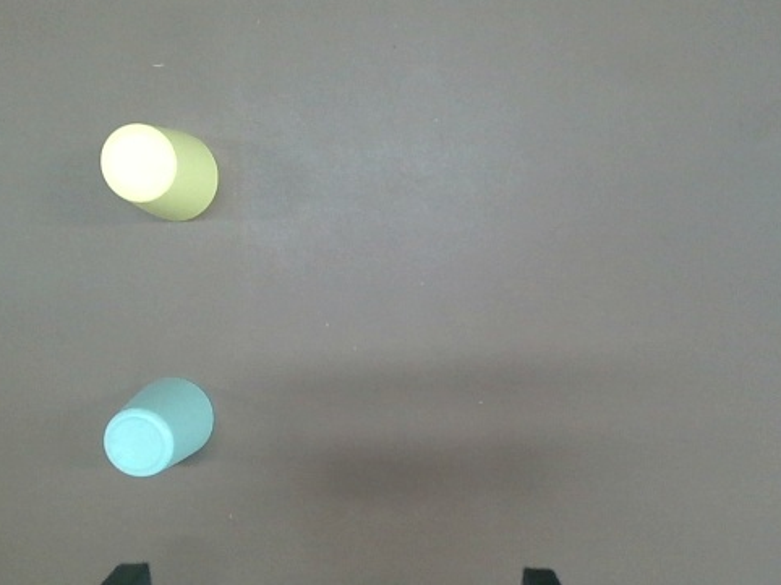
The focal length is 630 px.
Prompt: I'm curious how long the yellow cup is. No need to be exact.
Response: 10 centimetres

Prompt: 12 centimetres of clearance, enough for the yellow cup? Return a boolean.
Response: true

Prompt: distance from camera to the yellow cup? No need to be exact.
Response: 45 centimetres

